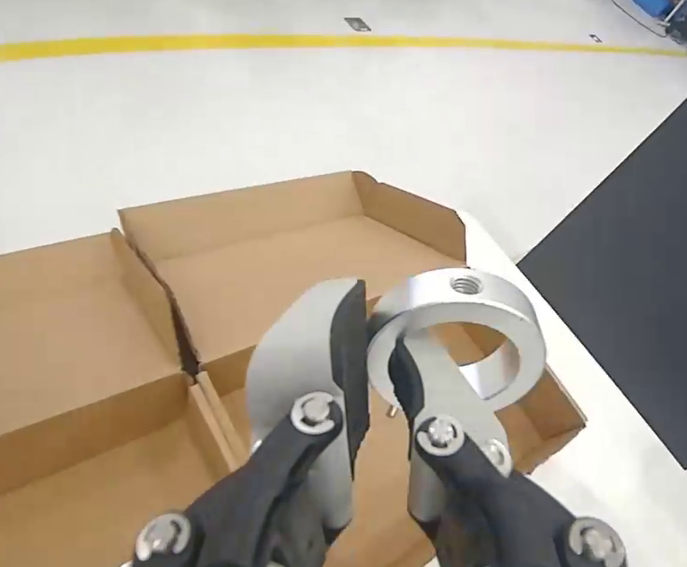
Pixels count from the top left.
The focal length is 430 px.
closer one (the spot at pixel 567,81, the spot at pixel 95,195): the spot at pixel 95,195
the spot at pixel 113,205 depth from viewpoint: 1.36 metres
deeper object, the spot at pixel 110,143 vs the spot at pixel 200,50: the spot at pixel 200,50
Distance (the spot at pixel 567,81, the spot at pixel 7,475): 3.78 metres
